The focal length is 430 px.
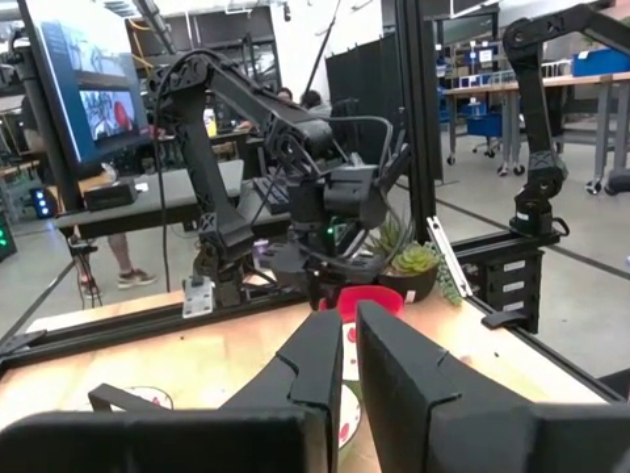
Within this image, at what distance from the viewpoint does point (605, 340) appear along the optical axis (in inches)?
72.16

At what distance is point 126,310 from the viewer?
777 millimetres

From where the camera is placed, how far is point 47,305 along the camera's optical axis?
2954 mm

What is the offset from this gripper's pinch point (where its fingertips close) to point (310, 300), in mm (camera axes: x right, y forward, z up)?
(-14, 528, -75)

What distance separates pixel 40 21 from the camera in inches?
33.80

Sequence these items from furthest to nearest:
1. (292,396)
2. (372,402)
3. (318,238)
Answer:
1. (318,238)
2. (372,402)
3. (292,396)

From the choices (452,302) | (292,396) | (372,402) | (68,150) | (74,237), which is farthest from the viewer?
(74,237)

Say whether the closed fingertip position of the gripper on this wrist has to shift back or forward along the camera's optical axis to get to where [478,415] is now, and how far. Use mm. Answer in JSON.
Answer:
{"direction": "back", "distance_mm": 64}

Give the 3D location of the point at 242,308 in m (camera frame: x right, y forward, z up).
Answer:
(-0.124, 0.718, -0.122)

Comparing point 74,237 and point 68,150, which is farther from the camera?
point 74,237

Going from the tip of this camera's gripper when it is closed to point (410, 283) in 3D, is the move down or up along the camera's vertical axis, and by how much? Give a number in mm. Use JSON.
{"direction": "down", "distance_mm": 51}

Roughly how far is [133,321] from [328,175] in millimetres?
440

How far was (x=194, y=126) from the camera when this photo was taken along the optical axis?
0.652 m

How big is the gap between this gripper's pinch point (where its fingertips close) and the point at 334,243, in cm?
46.8

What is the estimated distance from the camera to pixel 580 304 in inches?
84.15

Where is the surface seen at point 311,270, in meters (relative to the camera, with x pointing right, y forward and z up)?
(-0.005, 0.556, -0.044)

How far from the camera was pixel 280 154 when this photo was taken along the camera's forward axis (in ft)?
1.756

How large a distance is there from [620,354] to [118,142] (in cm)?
202.8

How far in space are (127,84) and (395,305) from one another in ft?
3.831

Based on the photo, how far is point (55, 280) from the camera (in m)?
3.334

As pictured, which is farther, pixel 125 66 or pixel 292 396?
pixel 125 66

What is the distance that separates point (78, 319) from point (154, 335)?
0.592ft

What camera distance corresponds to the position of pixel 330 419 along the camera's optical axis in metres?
0.064

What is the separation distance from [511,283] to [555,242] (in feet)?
0.405

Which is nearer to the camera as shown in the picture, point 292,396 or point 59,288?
point 292,396

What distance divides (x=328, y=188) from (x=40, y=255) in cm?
445.1

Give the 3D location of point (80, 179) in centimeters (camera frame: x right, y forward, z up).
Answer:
(-57.8, 102.5, 14.1)
